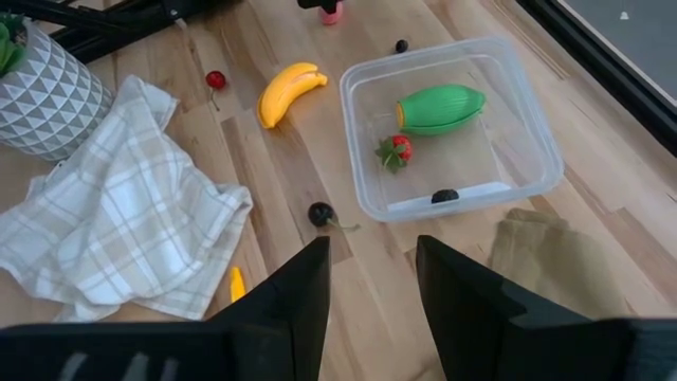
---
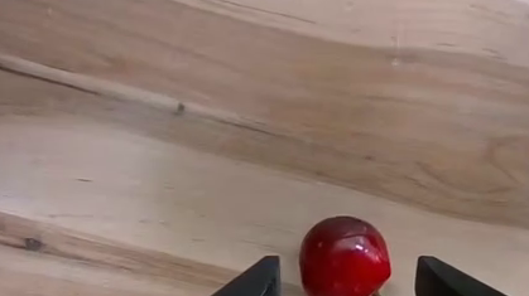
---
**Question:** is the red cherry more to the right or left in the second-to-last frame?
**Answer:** left

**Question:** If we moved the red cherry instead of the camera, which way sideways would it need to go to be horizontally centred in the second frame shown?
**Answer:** left

